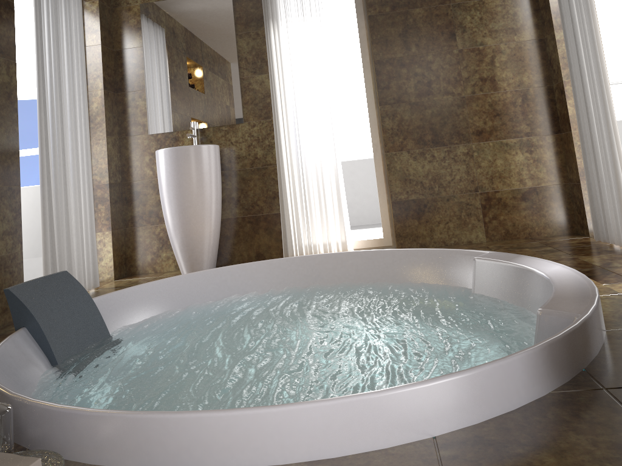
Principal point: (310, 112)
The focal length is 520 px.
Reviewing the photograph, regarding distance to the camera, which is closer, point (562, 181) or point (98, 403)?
point (98, 403)

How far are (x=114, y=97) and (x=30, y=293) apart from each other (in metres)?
2.63

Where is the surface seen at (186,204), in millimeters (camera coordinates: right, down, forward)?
(-855, 632, 3613)

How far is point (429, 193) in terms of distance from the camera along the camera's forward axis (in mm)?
3849

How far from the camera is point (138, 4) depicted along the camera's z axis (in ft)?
14.1

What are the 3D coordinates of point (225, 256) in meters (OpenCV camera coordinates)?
(-0.64, 1.09, 3.97)

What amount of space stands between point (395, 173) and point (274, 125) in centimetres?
97

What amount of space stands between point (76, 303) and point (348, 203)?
4765 mm

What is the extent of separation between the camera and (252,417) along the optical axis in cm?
85

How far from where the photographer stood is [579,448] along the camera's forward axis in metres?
0.79

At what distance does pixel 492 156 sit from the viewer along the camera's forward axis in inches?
151

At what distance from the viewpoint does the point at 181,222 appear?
3614 mm

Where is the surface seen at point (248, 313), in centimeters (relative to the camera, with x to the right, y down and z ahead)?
(-24, 79, 206)

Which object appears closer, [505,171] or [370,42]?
[505,171]

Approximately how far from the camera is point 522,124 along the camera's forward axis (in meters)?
3.83

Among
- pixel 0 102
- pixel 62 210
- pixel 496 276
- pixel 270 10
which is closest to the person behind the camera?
pixel 496 276

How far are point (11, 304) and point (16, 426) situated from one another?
735mm

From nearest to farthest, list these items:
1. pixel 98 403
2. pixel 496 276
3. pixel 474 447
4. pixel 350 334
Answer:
pixel 474 447, pixel 98 403, pixel 350 334, pixel 496 276

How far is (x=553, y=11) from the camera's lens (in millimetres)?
3704

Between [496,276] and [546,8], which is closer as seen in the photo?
[496,276]

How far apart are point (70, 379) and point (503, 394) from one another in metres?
1.18

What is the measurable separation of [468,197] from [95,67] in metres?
2.98

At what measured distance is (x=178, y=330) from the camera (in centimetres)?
191
